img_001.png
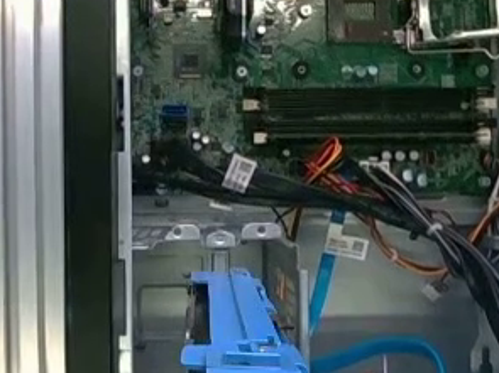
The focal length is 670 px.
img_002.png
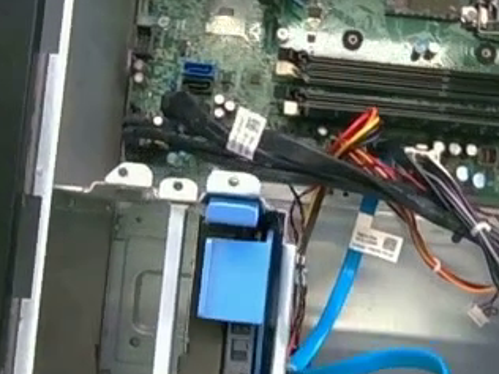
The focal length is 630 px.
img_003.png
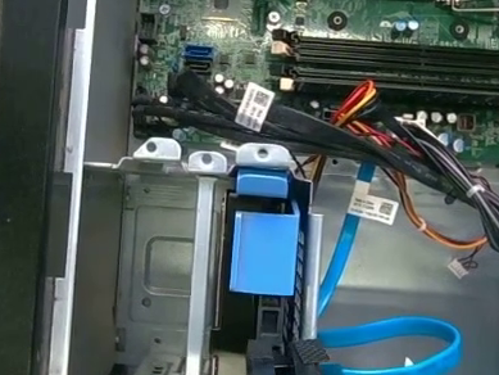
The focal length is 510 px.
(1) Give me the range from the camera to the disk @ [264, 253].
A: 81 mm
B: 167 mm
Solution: B
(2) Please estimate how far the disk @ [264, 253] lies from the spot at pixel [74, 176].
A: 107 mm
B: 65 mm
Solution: B
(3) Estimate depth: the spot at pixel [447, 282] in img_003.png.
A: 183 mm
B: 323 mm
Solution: B
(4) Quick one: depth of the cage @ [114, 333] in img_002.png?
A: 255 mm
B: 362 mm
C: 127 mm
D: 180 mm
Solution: B
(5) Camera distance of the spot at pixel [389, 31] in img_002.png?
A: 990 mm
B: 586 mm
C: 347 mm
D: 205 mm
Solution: C
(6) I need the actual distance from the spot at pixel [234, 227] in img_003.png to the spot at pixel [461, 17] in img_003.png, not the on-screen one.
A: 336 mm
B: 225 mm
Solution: B
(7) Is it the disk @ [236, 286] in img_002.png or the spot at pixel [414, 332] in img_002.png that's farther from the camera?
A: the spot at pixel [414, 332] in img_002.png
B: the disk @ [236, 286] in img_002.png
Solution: A
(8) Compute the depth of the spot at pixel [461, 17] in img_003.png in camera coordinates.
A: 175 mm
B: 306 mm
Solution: B
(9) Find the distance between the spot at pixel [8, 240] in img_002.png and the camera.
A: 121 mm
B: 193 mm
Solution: B
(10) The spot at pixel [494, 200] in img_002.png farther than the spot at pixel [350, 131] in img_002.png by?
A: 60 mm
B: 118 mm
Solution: A
